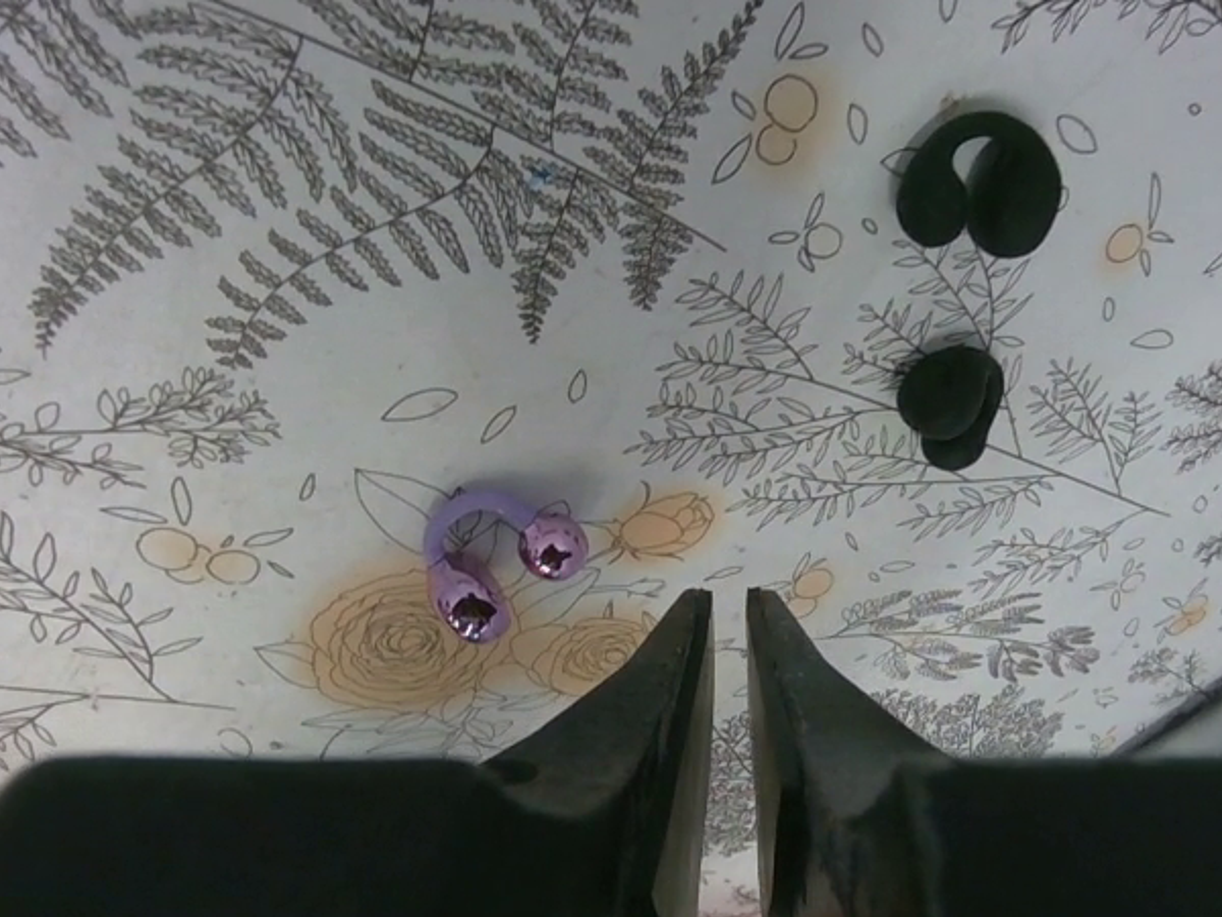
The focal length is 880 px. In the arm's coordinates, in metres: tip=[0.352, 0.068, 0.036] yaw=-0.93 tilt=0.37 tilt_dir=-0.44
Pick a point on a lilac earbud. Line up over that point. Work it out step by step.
Lilac earbud: at (557, 545)
Where the gripper would land: (674, 485)
Offset right in the image: about -0.024 m
Offset up in the image: about -0.004 m
Image right, in the arm's axes = (cos(yaw), sin(yaw)) = (cos(-0.93), sin(-0.93)) = (0.598, -0.802)
Image up, in the arm's axes = (-sin(yaw), cos(yaw)) = (0.802, 0.598)
Move = offset right * image right + offset up * image up = -0.024 * (0.598, -0.802) + (-0.004) * (0.802, 0.598) = (-0.018, 0.017) m
Goal = tip + move = (0.352, 0.068) + (-0.018, 0.017) = (0.334, 0.085) m
Distance to move = sqrt((-0.018)^2 + 0.017^2) = 0.025 m
Lined up before the move (within 0.02 m)? 0.025 >= 0.02, so no
